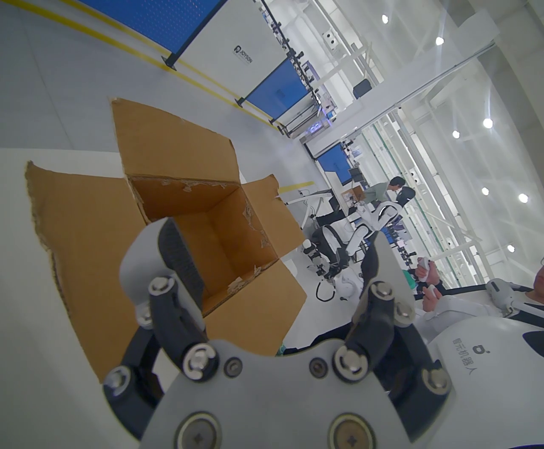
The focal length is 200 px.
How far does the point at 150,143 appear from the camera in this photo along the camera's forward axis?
1.144ft

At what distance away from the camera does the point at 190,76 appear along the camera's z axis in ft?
7.747

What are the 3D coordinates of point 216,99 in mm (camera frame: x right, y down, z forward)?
(-695, -1780, 2797)

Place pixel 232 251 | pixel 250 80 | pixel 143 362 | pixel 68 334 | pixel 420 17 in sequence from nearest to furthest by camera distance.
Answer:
pixel 143 362 < pixel 68 334 < pixel 232 251 < pixel 250 80 < pixel 420 17

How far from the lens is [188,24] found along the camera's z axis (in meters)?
1.807

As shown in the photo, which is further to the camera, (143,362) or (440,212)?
(440,212)

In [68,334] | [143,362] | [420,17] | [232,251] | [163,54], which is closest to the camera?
[143,362]

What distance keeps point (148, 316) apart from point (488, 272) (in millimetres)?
8653

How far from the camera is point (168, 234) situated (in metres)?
0.104

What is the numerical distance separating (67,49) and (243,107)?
266.6 cm

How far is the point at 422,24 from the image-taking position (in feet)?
15.149

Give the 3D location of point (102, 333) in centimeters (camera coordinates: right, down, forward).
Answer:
(-17.6, 11.5, 20.7)

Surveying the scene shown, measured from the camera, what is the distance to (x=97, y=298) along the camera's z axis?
21.8 cm

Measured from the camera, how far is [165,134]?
377mm

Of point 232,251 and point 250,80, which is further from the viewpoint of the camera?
point 250,80

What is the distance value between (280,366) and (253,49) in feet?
11.829

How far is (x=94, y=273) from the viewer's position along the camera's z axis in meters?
0.227

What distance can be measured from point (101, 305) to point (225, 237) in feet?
1.198

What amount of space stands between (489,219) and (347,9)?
23.301 feet

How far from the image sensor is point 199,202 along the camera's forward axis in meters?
0.518

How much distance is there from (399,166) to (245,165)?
5.610 metres

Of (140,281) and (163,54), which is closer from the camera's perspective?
(140,281)

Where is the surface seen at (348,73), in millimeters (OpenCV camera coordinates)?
(2476, -4595, 5890)
